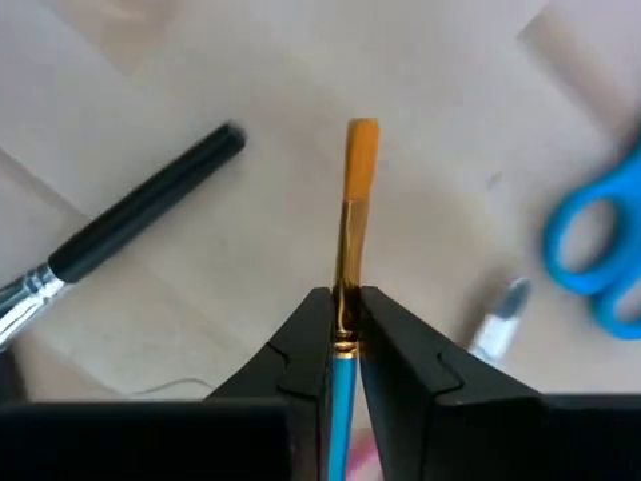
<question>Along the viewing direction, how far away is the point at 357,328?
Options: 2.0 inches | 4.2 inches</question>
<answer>4.2 inches</answer>
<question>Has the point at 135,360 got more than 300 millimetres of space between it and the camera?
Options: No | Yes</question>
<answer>No</answer>
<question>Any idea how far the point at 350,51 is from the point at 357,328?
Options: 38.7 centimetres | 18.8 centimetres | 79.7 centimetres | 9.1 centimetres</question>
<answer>9.1 centimetres</answer>
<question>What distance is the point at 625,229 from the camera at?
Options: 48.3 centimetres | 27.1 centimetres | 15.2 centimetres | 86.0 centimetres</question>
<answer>15.2 centimetres</answer>
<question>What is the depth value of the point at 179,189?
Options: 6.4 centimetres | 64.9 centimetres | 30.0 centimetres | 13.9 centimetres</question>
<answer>13.9 centimetres</answer>
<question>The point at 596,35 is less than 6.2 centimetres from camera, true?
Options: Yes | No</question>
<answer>No</answer>
